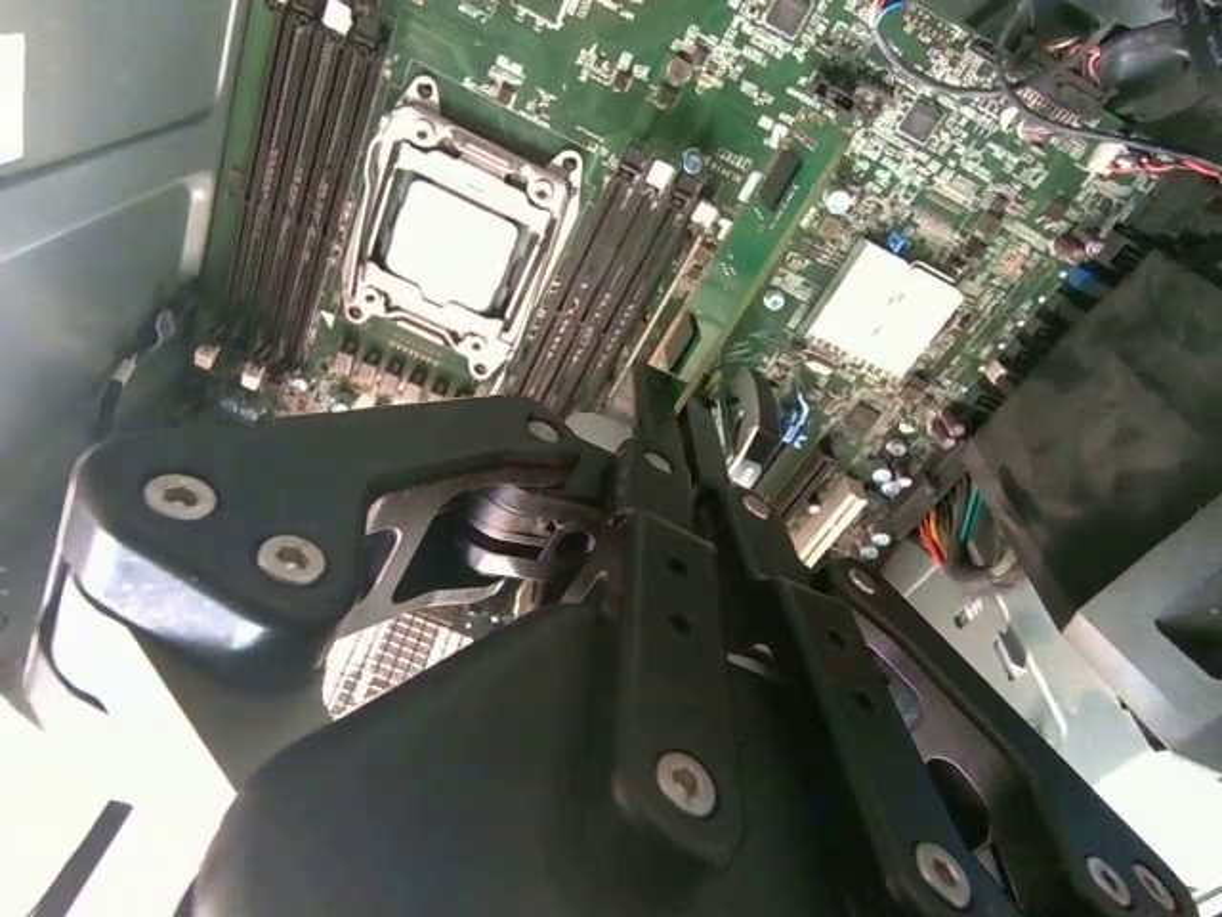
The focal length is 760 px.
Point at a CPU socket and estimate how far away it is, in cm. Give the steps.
Position in the image: (464, 224)
Endpoints: (365, 187), (549, 275)
Apparent size = √((549 − 365)² + (275 − 187)²) = 204 px
True size ≈ 7.5 cm
Distance = focal length × true size ÷ apparent size = 760 × 7.5 ÷ 204 = 27.9 cm
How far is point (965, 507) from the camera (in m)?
0.300
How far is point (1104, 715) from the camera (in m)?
0.225
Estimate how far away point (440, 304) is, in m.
0.302
